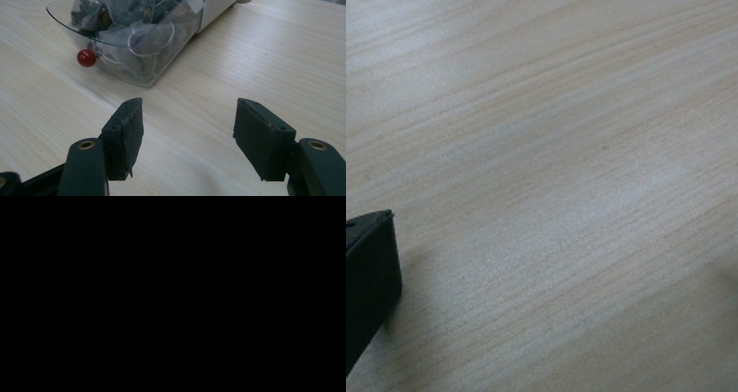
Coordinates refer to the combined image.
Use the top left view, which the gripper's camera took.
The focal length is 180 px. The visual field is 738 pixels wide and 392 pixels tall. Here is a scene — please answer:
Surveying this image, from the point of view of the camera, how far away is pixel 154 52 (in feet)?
0.544

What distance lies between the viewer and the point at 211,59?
0.731ft

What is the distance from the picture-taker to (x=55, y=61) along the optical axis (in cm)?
21.8

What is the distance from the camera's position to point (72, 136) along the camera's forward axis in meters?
0.157

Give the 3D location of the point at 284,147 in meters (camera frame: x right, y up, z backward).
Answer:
(0.044, -0.019, -0.069)

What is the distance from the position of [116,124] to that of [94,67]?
164mm

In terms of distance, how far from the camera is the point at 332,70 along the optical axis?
8.46 inches

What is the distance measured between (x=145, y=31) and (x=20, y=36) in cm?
21.7

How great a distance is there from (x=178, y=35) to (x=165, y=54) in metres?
0.028

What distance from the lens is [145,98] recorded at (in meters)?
0.185

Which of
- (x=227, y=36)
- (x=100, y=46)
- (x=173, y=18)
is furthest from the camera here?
(x=227, y=36)

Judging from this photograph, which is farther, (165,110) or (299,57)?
(299,57)

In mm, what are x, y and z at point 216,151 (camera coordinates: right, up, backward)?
(37, -46, -151)

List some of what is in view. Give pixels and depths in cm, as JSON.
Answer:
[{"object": "small red knob", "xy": [87, 57], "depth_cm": 17.0}]

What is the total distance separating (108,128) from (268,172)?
0.221ft

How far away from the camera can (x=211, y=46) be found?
0.790ft

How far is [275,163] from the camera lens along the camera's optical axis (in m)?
0.071
